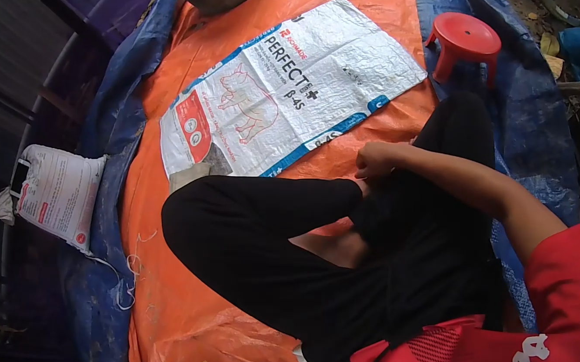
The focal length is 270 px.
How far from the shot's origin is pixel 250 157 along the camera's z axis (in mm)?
778

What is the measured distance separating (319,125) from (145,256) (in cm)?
75.9

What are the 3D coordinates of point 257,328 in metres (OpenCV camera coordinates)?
(-0.094, 0.386, 0.621)

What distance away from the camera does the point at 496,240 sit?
1.303 feet

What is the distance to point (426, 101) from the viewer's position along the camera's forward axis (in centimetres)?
65.6

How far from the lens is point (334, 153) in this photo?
2.286 feet

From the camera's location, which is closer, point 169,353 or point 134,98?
point 169,353

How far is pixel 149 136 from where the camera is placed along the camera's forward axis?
98.3 centimetres

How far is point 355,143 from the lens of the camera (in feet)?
2.27

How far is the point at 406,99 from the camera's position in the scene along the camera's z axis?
0.66 m

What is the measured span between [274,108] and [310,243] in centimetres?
43.3

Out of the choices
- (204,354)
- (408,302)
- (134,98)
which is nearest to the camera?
(408,302)

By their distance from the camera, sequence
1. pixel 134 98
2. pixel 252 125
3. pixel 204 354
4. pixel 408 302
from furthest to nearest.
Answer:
pixel 134 98 > pixel 252 125 > pixel 204 354 > pixel 408 302

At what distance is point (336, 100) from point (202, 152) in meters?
0.45

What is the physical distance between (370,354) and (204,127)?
0.79 m

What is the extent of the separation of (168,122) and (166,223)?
687 millimetres

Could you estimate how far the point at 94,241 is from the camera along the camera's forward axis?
2.977 feet

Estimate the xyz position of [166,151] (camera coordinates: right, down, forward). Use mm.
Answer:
(-433, -101, 864)

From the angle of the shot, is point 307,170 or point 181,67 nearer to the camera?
point 307,170

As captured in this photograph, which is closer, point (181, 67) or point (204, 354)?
point (204, 354)

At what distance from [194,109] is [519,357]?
1.00m

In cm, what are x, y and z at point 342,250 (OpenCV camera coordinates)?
(11.0, 15.1, 55.4)

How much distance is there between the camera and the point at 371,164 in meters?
0.53
